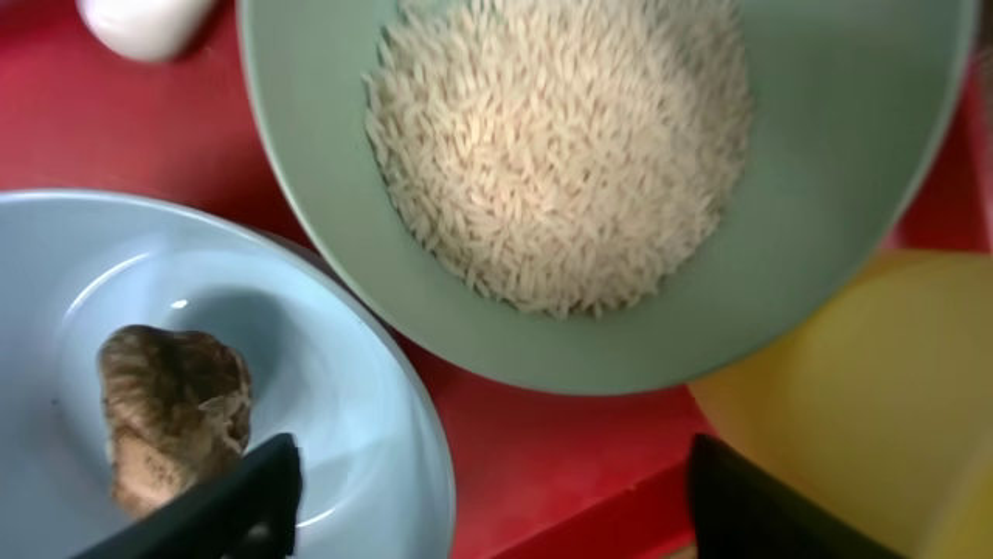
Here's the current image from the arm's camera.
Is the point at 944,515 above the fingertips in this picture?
no
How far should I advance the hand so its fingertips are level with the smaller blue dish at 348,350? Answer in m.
0.039 metres
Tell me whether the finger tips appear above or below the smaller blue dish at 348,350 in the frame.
below
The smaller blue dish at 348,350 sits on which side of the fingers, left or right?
left
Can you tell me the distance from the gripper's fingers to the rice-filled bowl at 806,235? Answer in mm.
78 millimetres
